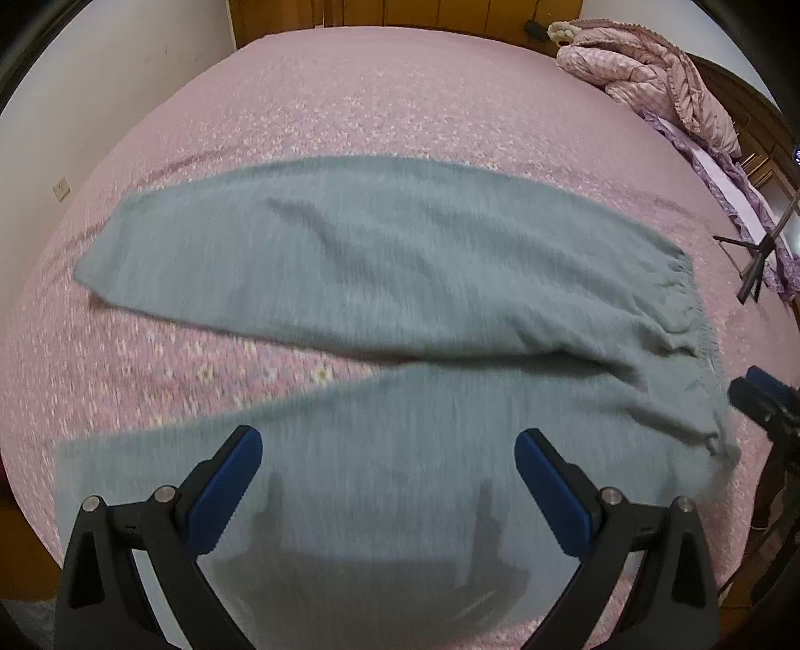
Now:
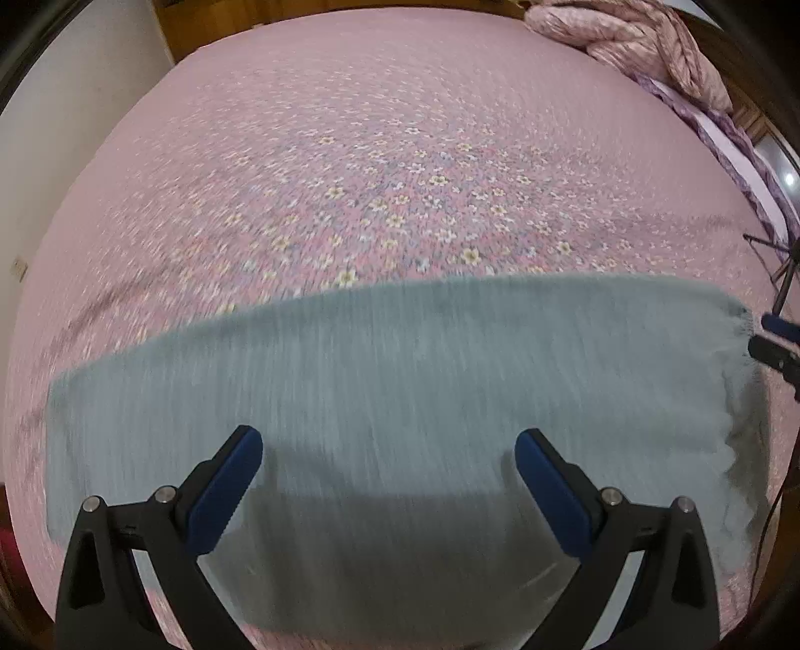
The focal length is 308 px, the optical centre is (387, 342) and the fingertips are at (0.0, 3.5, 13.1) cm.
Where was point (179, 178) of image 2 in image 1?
[254, 110]
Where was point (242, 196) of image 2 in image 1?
[297, 121]
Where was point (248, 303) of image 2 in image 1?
[288, 160]
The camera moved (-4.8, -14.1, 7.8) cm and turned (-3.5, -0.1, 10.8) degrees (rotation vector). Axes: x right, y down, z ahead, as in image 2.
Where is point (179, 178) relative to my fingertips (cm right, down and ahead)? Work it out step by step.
In image 1: (254, 110)
Lens distortion: too large to triangulate
Estimated depth: about 19.7 cm
Right of the camera: about -18.4 cm
Down from the camera: about -14.5 cm
From the fingertips = (right, down, depth) - fingertips = (-18.4, -14.5, 19.7) - (0.0, 3.5, 13.1) = (-18.4, -18.0, 6.6) cm
If I closed now, would that point be between the fingertips? no
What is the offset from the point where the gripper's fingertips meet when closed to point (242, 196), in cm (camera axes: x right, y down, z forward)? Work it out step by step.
In image 1: (297, 121)
Lens distortion: too large to triangulate
Estimated depth: about 18.0 cm
Right of the camera: about -10.1 cm
Down from the camera: about -10.2 cm
From the fingertips = (right, down, depth) - fingertips = (-10.1, -10.2, 18.0) - (0.0, 3.5, 13.1) = (-10.1, -13.7, 4.9) cm
If I closed now, would that point be between the fingertips? no
